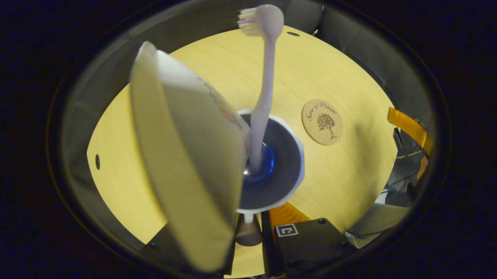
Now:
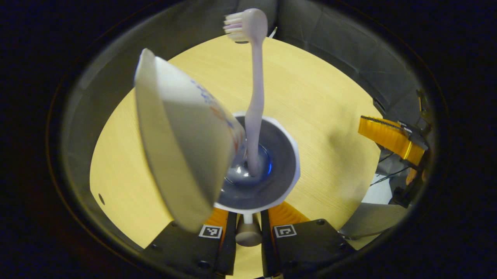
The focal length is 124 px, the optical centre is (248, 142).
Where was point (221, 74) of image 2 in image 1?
[278, 52]
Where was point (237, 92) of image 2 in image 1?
[295, 68]
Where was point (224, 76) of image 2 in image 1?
[281, 54]
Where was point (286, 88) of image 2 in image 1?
[333, 77]
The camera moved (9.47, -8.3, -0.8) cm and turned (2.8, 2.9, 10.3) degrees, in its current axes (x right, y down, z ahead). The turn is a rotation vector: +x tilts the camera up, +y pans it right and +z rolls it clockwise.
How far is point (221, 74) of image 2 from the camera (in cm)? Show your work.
Match in image 1: (278, 52)
Lens distortion: too large to triangulate
Depth ≈ 28.5 cm
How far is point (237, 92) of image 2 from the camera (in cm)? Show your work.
Match in image 1: (295, 68)
Lens distortion: too large to triangulate
Depth ≈ 27.2 cm
